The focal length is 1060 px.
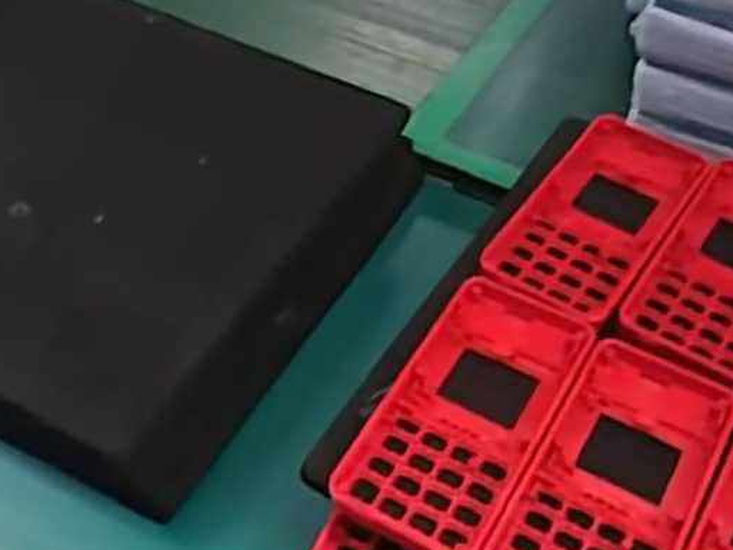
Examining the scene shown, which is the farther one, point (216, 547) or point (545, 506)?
point (216, 547)

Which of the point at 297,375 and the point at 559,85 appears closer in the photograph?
the point at 297,375

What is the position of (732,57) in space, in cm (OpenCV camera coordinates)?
(17.9, -10.6, 51.2)

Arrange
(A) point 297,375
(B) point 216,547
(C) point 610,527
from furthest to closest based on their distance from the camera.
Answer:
(A) point 297,375 > (B) point 216,547 > (C) point 610,527

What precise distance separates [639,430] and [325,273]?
19.0 cm

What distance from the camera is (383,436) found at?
0.427 metres

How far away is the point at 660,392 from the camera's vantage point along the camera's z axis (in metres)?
0.438

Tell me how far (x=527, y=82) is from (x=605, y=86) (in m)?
0.055

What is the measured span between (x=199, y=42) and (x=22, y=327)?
0.687ft

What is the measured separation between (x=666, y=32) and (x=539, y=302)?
0.163 meters

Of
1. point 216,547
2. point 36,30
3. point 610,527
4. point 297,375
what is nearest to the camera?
point 610,527

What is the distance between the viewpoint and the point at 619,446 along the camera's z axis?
0.432m

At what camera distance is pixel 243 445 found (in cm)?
49.8

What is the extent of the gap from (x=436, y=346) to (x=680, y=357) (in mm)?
102

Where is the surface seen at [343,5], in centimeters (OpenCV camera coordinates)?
(-1.6, -18.6, 72.8)

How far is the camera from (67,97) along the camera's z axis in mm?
567

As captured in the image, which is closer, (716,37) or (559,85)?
(716,37)

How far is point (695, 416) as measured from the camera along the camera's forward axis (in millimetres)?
428

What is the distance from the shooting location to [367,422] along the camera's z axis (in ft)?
1.403

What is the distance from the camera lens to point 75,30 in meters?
0.607

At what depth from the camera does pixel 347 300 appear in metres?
0.559

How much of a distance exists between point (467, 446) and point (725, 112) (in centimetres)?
23.6

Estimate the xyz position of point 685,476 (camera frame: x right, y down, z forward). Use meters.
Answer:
(0.125, 0.079, 0.414)
